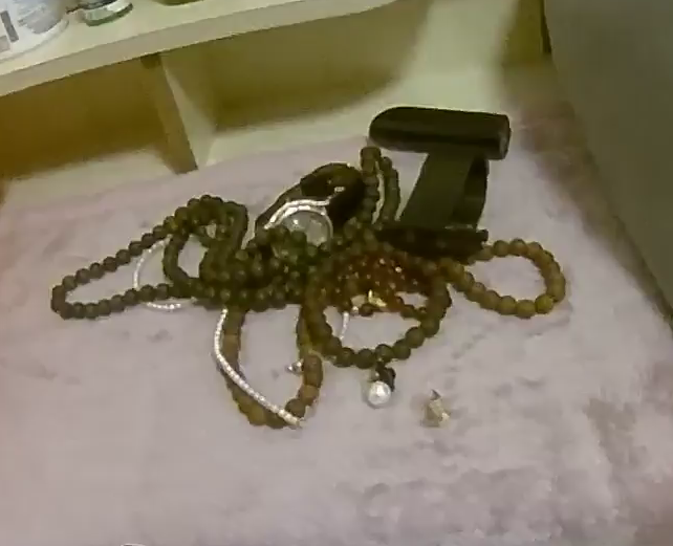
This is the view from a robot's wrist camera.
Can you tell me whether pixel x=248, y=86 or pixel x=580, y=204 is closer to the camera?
Pixel x=580, y=204.
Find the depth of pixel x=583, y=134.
About 390 millimetres.
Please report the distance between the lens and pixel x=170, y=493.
About 289 millimetres.
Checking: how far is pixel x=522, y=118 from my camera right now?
About 438 millimetres.
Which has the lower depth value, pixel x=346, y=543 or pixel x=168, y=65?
Pixel x=346, y=543.
